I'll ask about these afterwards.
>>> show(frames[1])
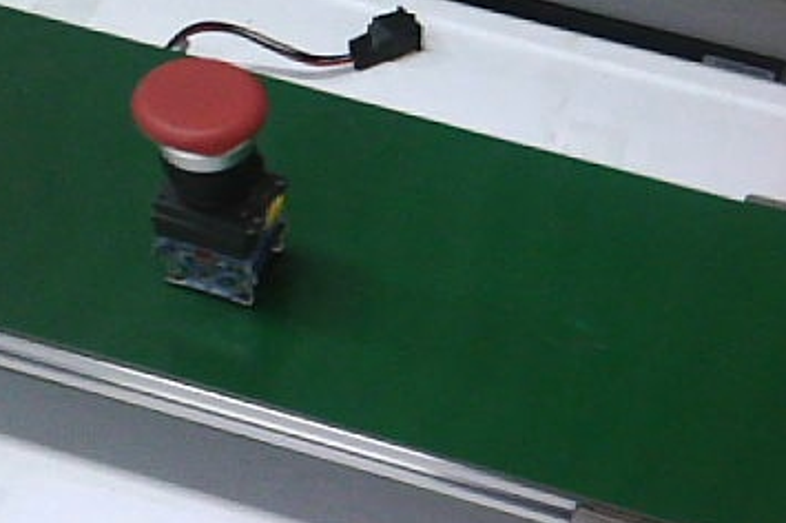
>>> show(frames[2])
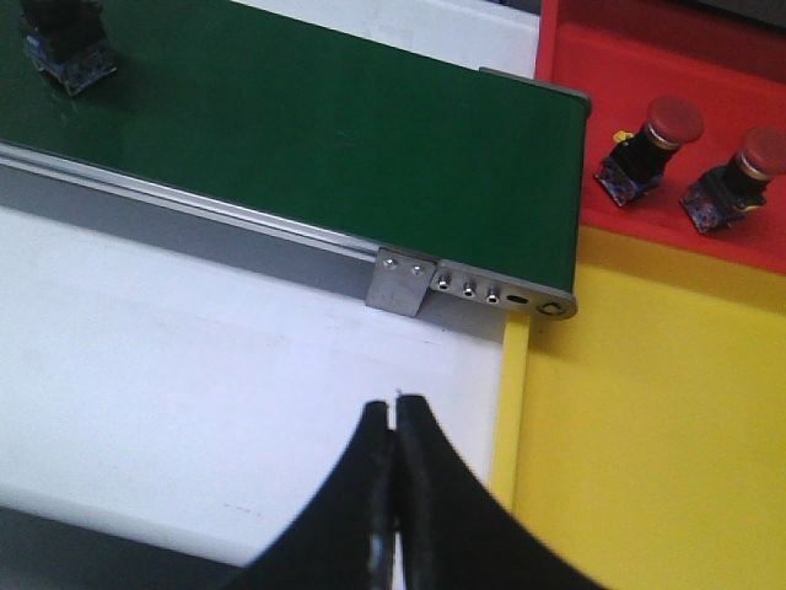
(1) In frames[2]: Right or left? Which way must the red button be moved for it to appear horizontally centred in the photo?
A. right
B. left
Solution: B
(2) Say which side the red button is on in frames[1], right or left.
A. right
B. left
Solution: B
